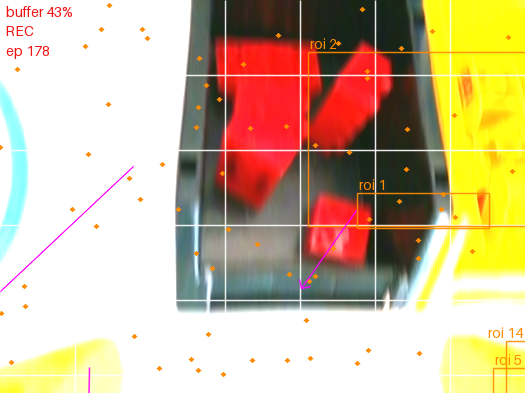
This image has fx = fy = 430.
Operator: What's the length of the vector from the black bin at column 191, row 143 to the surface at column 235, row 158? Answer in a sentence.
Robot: The estimated distance from the surface at column 235, row 158 to the black bin at column 191, row 143 is 0.034 m.
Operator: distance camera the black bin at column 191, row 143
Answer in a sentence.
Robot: Judging by eye, the black bin at column 191, row 143 is 0.177 m from the camera.
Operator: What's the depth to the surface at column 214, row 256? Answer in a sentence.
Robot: From where the picture was taken, the surface at column 214, row 256 is about 0.241 m away.
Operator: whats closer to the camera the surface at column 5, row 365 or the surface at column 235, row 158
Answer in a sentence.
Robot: Between the surface at column 5, row 365 and the surface at column 235, row 158, the one more in the foreground is the surface at column 5, row 365.
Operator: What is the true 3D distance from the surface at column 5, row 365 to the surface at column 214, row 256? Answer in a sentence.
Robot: The actual distance between the surface at column 5, row 365 and the surface at column 214, row 256 is close to 0.164 m.
